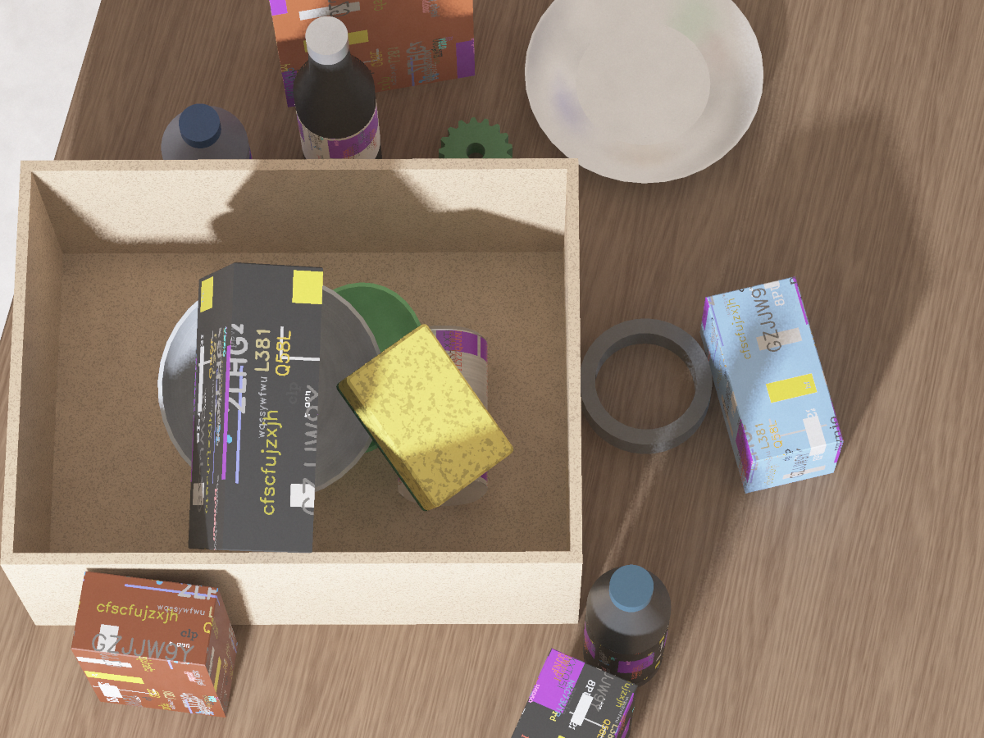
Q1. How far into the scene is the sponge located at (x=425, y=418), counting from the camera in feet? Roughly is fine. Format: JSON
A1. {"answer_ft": 7}

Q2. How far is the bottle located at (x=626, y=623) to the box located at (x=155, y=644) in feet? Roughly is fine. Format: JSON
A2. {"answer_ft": 1}

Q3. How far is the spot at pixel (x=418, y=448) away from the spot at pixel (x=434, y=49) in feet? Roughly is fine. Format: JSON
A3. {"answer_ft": 1}

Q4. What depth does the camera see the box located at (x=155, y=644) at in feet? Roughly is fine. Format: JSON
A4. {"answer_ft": 7}

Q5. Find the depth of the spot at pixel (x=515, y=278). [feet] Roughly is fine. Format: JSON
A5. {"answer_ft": 8}

